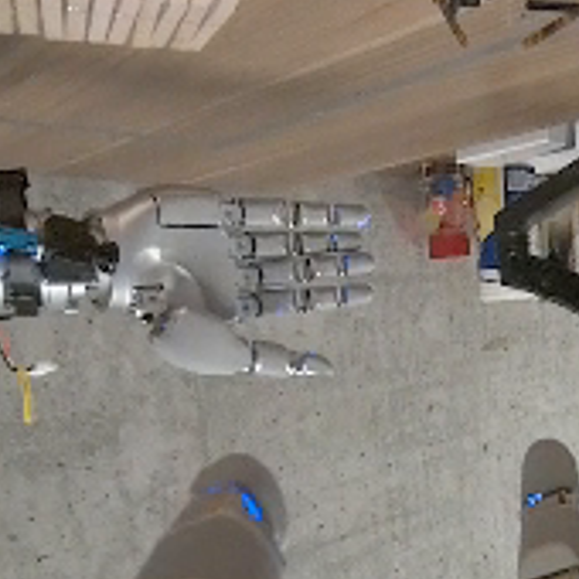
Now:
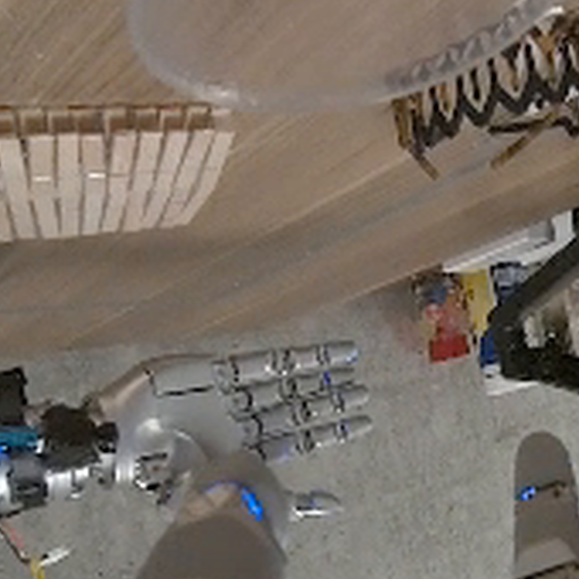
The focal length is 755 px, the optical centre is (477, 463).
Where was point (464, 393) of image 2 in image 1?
[459, 295]
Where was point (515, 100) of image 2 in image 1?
out of view
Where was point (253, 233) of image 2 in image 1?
[266, 78]
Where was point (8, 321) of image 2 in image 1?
out of view
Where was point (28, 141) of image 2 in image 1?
out of view
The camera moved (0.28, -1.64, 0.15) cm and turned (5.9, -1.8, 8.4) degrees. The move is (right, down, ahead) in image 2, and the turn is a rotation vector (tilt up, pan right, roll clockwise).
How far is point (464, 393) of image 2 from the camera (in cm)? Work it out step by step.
Same point in image 1: (459, 295)
Lens distortion: small, but non-square pixels can throw off triangulation
Depth ≈ 151.5 cm
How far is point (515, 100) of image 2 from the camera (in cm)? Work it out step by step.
Same point in image 1: out of view, so can't triangulate
Depth ≈ 36.3 cm
